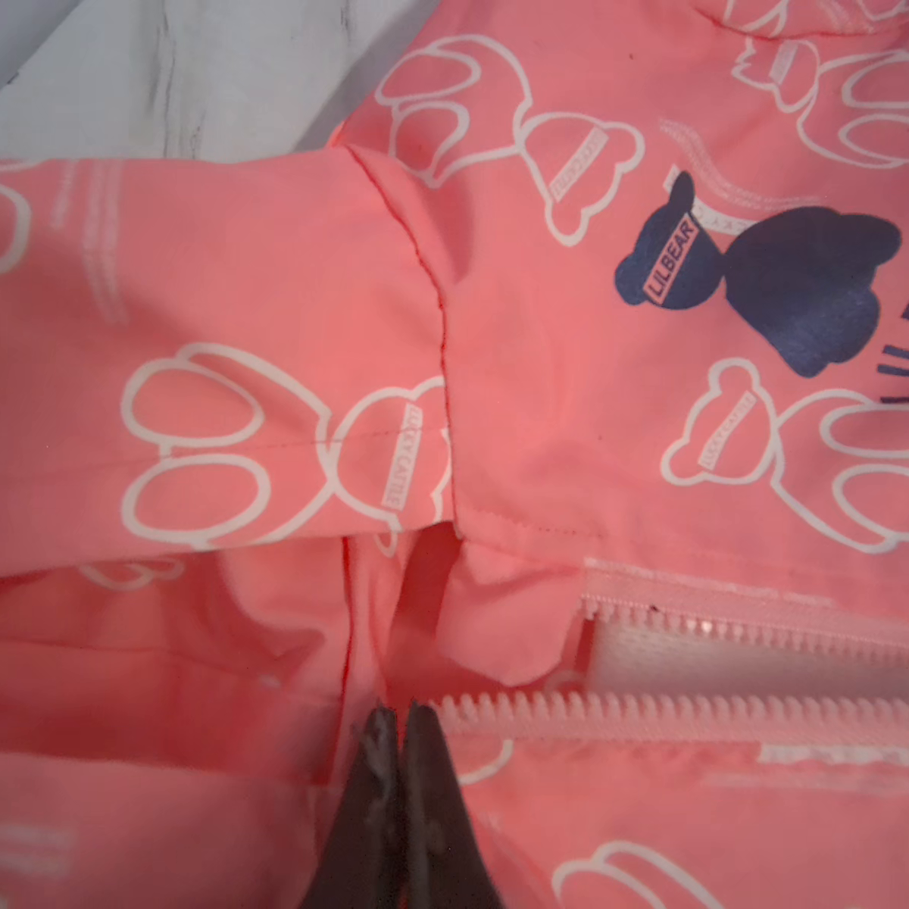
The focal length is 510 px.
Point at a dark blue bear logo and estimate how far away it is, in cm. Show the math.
Position in the image: (801, 263)
Edge pixels: (638, 237), (879, 308)
Size in pixels = √((879 - 638)² + (308 - 237)²) = 251 px
Physical size ≈ 6.7 cm
Depth = focal length · physical size / size in pixels = 510 · 6.7 / 251 = 13.6 cm
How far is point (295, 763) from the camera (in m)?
0.100
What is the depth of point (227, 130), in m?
0.159
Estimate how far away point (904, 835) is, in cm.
9.8
